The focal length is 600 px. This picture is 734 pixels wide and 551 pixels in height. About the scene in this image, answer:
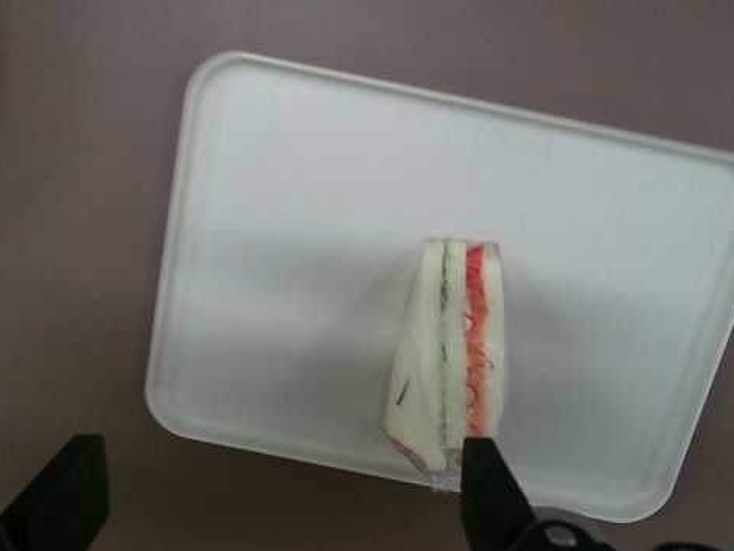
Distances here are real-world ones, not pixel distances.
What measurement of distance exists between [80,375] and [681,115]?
43.7cm

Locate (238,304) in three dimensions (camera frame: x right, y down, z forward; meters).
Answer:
(-0.087, 0.019, 0.407)

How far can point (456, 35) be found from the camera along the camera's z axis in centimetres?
36.7

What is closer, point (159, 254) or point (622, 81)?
point (622, 81)

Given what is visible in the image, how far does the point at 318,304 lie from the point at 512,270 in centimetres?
13.1

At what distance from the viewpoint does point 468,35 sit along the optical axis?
1.203ft

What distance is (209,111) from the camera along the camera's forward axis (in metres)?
0.37

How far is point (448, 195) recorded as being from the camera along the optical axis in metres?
0.39

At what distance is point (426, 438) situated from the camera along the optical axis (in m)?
0.39

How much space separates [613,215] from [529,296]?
0.07 meters

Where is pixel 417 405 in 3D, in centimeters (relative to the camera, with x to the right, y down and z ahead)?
(3.2, 8.2, 39.0)

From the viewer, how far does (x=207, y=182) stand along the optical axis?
1.265 feet

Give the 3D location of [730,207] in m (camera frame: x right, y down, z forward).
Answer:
(0.231, -0.043, 0.393)

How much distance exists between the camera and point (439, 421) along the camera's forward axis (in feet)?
1.25

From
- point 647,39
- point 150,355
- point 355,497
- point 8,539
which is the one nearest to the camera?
point 8,539

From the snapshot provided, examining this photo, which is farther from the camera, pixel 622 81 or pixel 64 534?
pixel 622 81

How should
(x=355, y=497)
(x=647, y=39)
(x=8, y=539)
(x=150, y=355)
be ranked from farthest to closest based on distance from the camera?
(x=355, y=497), (x=150, y=355), (x=647, y=39), (x=8, y=539)

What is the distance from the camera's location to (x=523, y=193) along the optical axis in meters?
0.39

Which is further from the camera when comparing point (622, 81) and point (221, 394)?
point (221, 394)

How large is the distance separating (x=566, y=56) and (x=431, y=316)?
0.18 m

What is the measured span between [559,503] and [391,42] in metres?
0.34

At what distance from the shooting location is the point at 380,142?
38.1 centimetres

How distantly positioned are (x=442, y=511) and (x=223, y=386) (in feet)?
0.60
